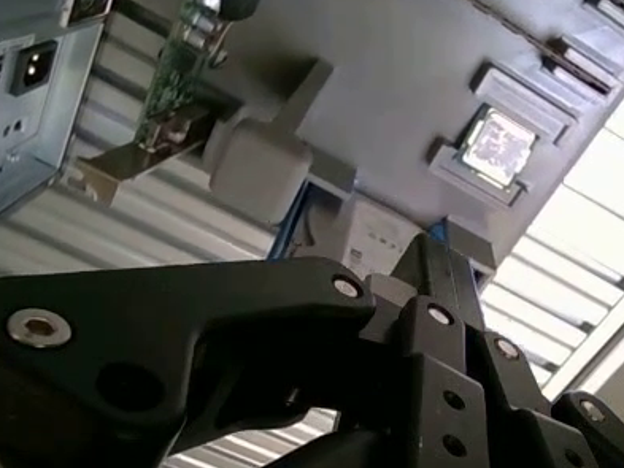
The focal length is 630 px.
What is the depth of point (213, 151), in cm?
31.5
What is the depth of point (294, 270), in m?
0.107
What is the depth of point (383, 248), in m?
0.328
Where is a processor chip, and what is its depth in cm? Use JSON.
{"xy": [499, 143], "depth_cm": 34.5}
